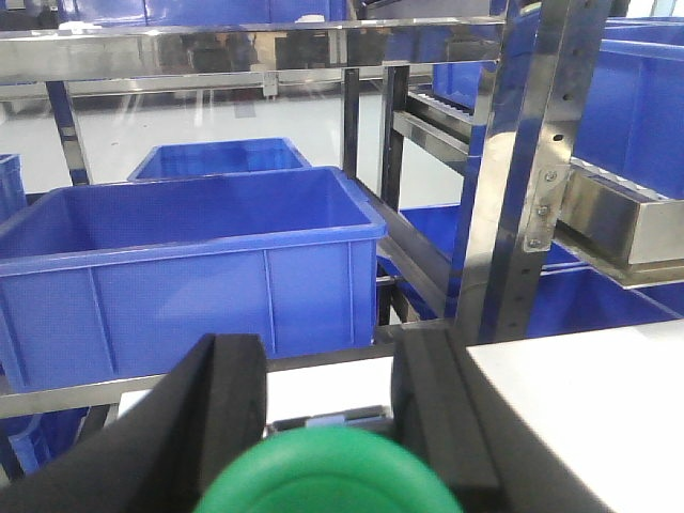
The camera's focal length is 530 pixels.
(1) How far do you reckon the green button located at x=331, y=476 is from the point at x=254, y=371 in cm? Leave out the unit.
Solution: 3.5
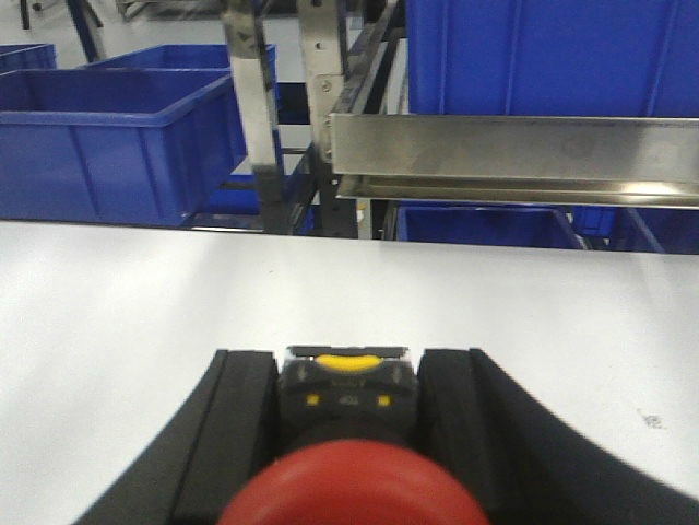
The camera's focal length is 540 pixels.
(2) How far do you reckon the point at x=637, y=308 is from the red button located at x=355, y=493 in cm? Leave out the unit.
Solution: 58.3
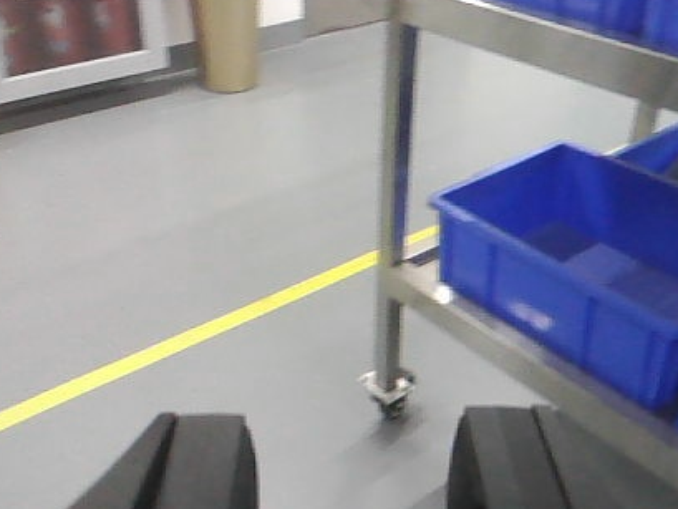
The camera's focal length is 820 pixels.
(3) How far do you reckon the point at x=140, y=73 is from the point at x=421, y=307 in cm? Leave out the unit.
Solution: 216.9
